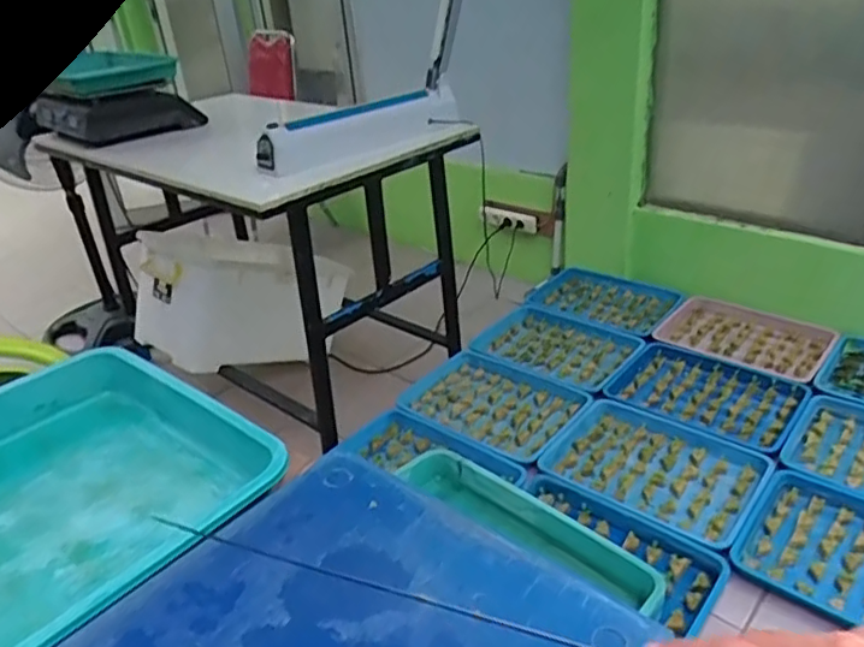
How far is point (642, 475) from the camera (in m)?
1.397
